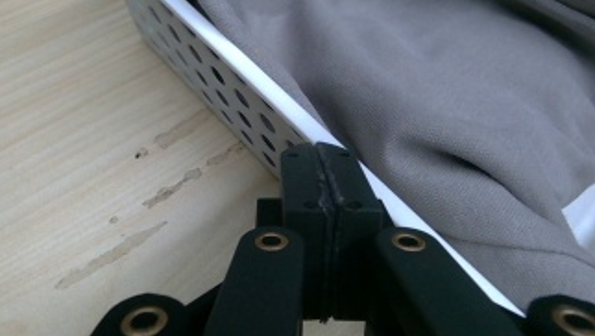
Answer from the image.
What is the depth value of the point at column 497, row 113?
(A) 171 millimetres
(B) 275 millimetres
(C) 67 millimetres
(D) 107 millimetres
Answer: A
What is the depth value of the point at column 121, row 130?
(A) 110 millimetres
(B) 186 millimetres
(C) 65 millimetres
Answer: B
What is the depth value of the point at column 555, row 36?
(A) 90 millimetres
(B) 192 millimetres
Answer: B
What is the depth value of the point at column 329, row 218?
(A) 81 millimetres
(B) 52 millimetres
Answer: A
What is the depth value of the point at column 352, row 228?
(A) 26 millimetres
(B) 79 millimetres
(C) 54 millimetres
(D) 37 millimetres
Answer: B
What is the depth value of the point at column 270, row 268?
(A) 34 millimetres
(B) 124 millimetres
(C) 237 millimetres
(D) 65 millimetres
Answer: D
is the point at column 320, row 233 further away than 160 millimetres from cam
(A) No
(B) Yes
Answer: A
